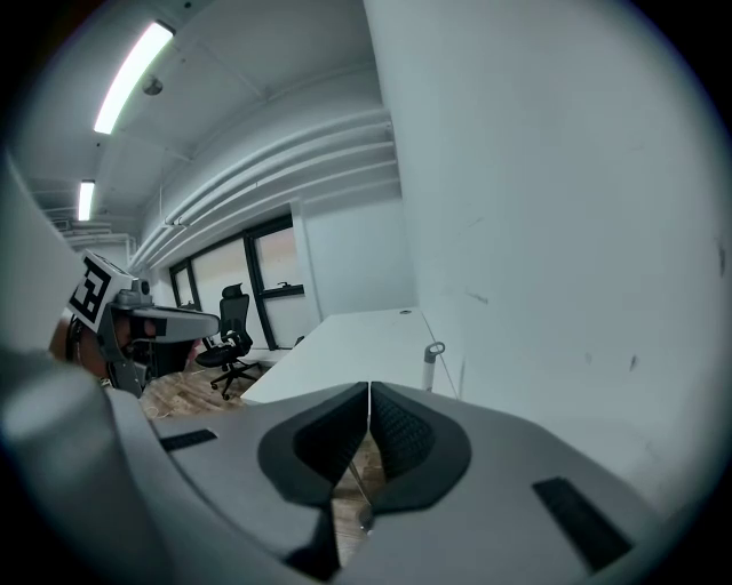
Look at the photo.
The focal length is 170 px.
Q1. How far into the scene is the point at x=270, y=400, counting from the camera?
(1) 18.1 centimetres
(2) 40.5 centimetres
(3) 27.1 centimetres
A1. 2

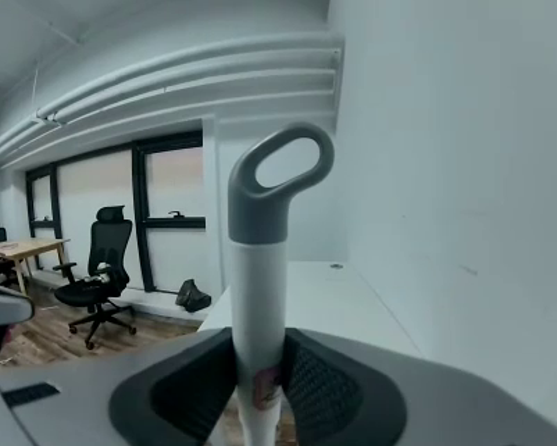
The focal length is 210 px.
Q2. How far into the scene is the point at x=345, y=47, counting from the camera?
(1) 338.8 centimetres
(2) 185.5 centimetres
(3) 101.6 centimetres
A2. 3

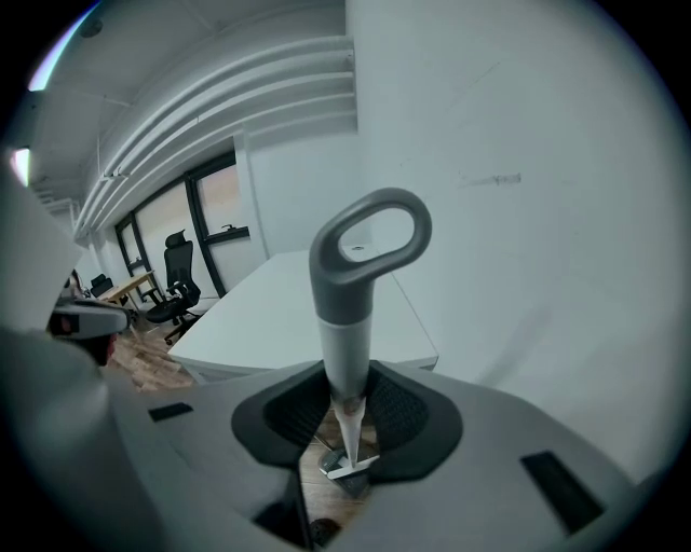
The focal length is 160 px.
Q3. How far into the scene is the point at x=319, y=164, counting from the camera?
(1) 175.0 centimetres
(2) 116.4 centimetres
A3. 2

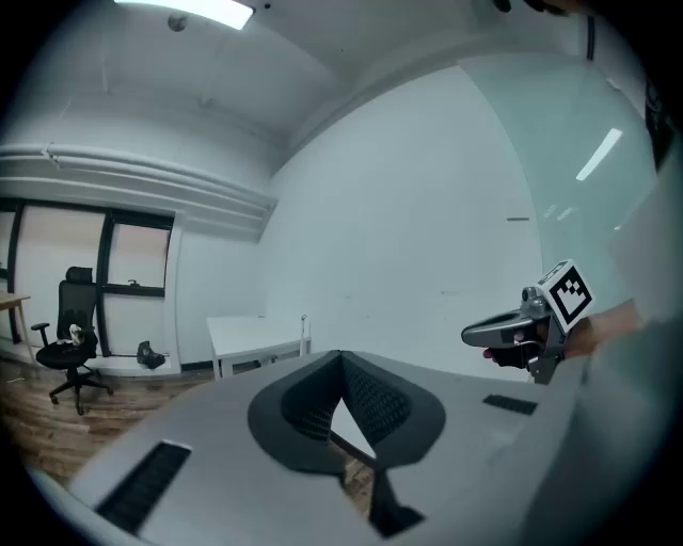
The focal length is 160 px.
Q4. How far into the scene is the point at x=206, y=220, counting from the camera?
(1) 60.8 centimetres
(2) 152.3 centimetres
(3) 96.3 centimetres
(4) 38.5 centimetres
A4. 2

